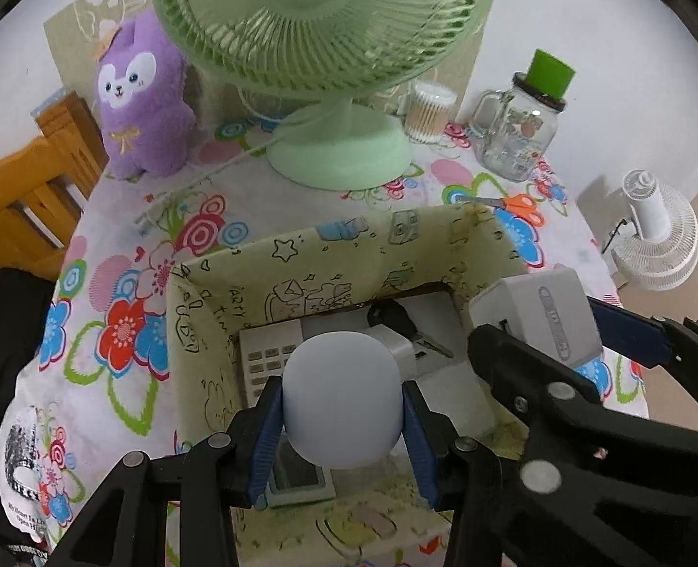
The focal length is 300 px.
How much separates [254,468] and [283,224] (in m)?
0.242

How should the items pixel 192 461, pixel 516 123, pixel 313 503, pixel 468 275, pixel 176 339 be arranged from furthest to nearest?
pixel 516 123 > pixel 468 275 > pixel 313 503 > pixel 176 339 > pixel 192 461

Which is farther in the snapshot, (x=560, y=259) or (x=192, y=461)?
(x=560, y=259)

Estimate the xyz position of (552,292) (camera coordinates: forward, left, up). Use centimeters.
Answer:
(8.9, -7.3, -0.2)

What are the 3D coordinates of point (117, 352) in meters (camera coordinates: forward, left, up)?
(0.201, 0.207, -0.057)

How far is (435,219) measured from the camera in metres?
0.165

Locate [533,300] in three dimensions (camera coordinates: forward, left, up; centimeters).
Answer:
(8.6, -6.2, -0.4)

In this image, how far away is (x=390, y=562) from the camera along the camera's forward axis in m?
0.144

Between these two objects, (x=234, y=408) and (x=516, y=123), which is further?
(x=516, y=123)

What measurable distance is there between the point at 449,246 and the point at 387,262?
4.5cm

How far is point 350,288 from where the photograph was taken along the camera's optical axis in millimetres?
195

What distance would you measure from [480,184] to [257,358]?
12.74 inches

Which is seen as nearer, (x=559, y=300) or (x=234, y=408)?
(x=559, y=300)

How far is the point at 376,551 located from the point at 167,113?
41.1 centimetres

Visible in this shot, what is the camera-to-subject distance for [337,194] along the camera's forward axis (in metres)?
0.301

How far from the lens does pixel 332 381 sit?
0.336ft

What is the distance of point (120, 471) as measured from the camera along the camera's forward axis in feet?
0.155

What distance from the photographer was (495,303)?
93mm

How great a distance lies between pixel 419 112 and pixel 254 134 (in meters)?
0.216

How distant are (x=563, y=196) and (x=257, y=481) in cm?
50.0

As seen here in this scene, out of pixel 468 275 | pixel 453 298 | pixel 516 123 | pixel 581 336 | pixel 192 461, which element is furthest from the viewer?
pixel 516 123

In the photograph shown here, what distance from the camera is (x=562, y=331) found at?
0.272ft

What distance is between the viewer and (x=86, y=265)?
23.9cm
